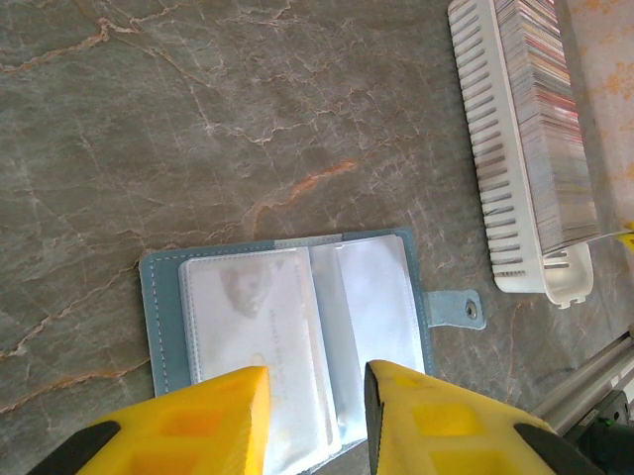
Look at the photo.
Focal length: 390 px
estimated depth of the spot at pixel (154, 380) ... 13.8 centimeters
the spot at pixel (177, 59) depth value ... 16.8 centimeters
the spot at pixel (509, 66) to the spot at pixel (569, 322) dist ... 25.7 centimeters
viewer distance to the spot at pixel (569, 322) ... 38.4 centimeters
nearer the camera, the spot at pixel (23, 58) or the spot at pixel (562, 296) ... The spot at pixel (23, 58)
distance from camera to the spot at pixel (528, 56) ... 27.9 centimeters
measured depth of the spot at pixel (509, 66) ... 28.5 centimeters
